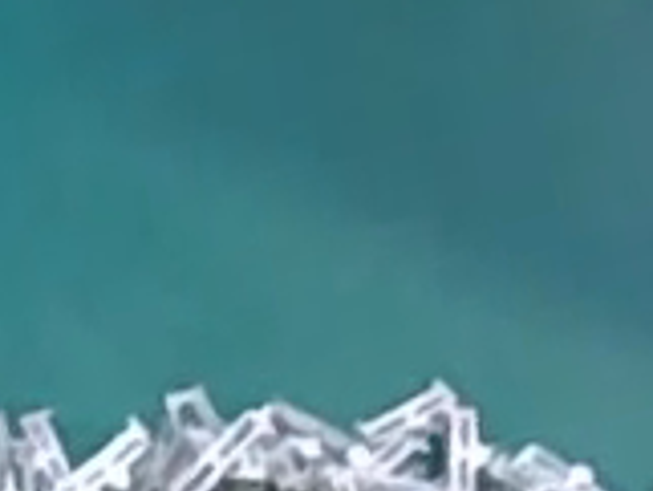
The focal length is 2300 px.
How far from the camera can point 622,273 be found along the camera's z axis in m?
0.370

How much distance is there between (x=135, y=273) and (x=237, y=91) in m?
0.049

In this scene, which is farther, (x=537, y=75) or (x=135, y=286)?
(x=537, y=75)

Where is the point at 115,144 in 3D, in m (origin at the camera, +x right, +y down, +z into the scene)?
(-0.034, -0.016, 0.375)

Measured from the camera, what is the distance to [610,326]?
1.178 ft

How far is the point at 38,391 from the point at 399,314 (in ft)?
0.186

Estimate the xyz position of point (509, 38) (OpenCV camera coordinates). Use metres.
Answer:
(0.032, -0.037, 0.414)

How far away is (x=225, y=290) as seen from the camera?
1.156ft

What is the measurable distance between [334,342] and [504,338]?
0.086ft

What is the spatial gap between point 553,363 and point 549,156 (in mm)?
53

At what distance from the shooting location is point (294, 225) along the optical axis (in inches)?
14.45

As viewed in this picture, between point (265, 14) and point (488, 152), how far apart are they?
0.048 metres

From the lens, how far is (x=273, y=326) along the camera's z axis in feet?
1.137

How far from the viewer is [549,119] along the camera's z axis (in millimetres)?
398

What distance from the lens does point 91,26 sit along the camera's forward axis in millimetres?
393

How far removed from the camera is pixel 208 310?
1.145 feet

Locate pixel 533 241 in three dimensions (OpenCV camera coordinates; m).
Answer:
(0.033, -0.001, 0.373)

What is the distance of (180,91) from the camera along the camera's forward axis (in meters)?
0.386

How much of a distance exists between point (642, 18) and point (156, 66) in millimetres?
93
